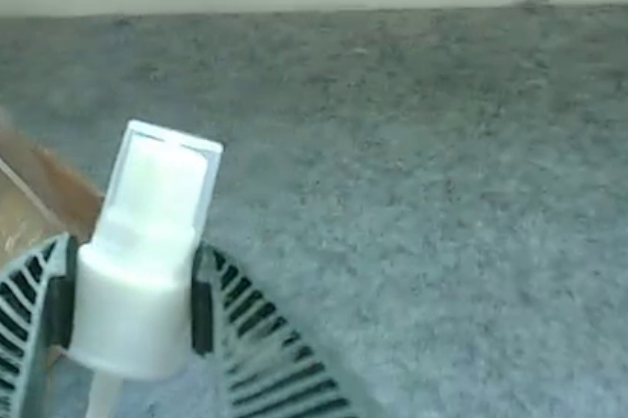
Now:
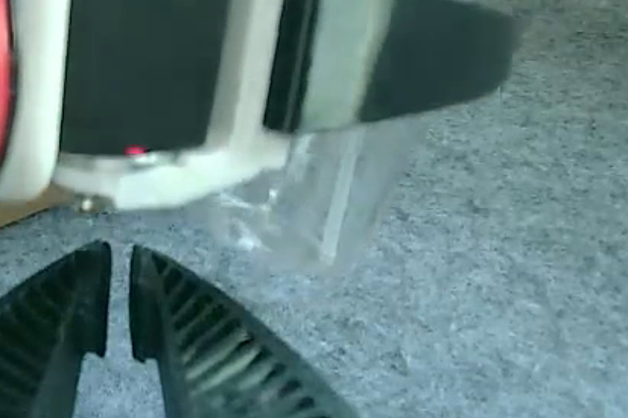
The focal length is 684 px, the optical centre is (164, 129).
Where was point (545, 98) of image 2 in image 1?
[402, 166]
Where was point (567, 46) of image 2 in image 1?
[412, 97]
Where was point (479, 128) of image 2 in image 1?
[351, 219]
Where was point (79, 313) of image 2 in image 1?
on the gripper
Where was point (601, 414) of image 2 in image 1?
out of view
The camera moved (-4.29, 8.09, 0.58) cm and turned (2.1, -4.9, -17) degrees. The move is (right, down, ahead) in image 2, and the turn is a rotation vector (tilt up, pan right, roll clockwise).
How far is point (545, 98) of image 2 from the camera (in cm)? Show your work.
Match in image 1: (402, 166)
Lens distortion: small
With the camera's turn undone = (402, 166) rotated by (-2.1, 4.9, 17) degrees = (444, 272)
Parallax in y = 272 - 98 = 174 px
Pixels from centre = 272 - 129 = 143 px
Depth = (focal length * move down - pixels from centre * move ahead) / parallax = (684 * 8.09 - 143 * 0.58) / 174 = (5533.56 - 82.94) / 174 = 5450.62 / 174 = 31.3 cm
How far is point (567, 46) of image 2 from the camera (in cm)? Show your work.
Match in image 1: (412, 97)
Lens distortion: small
With the camera's turn undone = (412, 97) rotated by (-2.1, 4.9, 17) degrees = (475, 206)
Parallax in y = 206 - 46 = 160 px
Pixels from centre = 206 - 129 = 77 px
Depth = (focal length * move down - pixels from centre * move ahead) / parallax = (684 * 8.09 - 77 * 0.58) / 160 = (5533.56 - 44.66) / 160 = 5488.9 / 160 = 34.3 cm
